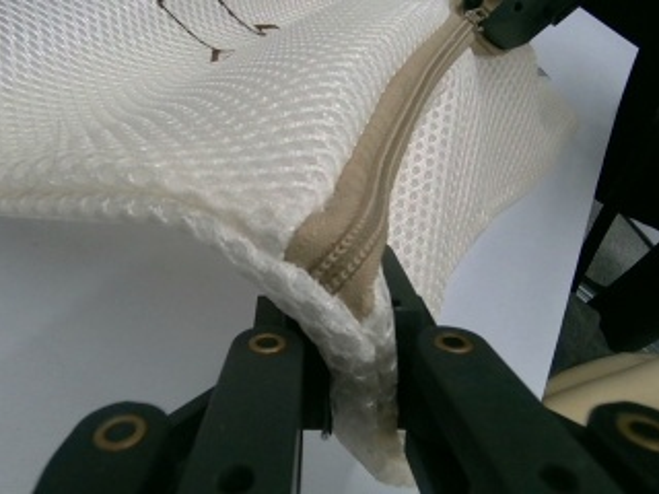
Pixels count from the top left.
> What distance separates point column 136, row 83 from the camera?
~6.3 in
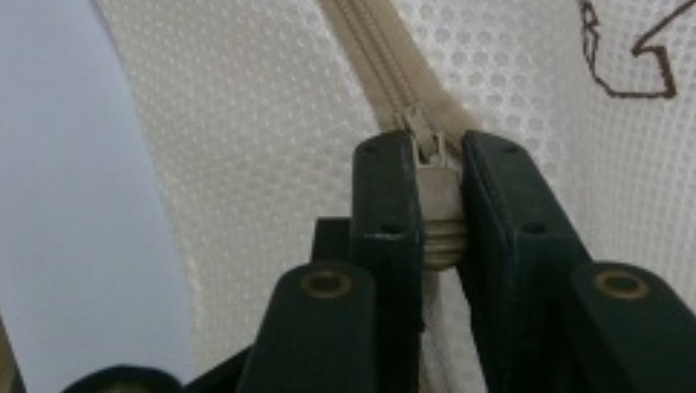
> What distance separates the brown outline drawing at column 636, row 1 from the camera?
~6.4 in
